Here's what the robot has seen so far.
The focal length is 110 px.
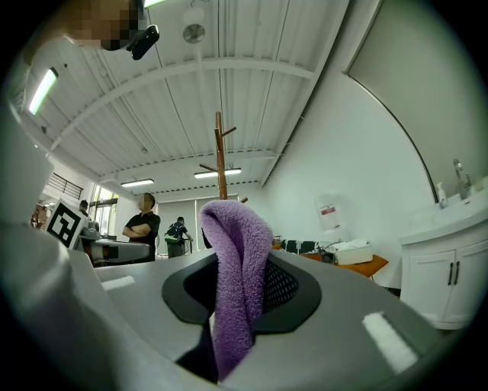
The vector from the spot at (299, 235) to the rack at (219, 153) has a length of 2.51 meters.
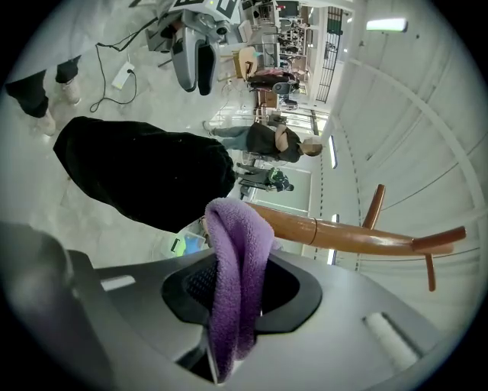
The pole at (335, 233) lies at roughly 0.10 meters from the camera.
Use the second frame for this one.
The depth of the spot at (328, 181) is 3.22 meters.
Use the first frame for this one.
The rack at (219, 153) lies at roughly 0.49 meters from the camera.
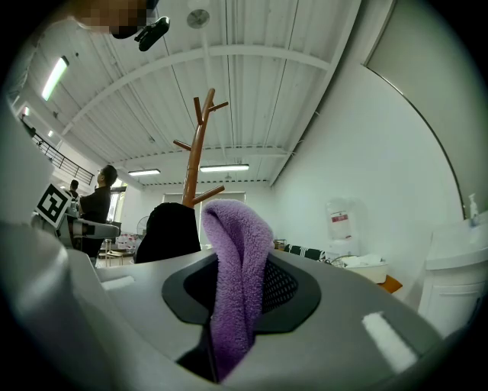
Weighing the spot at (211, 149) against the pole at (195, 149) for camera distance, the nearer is the pole at (195, 149).
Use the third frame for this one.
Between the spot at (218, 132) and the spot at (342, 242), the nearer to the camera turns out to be the spot at (342, 242).
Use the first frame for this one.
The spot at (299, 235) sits 2.32 meters from the camera.
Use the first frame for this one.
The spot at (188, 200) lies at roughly 4.16 meters from the camera.
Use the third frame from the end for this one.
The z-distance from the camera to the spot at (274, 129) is 2.13 meters.
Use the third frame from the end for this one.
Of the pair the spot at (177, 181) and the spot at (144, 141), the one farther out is the spot at (177, 181).
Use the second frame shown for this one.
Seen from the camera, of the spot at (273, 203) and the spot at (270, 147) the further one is the spot at (273, 203).
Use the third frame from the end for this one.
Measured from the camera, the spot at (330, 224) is 1.26 meters away.
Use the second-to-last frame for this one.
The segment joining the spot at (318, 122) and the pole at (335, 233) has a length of 8.40 meters.
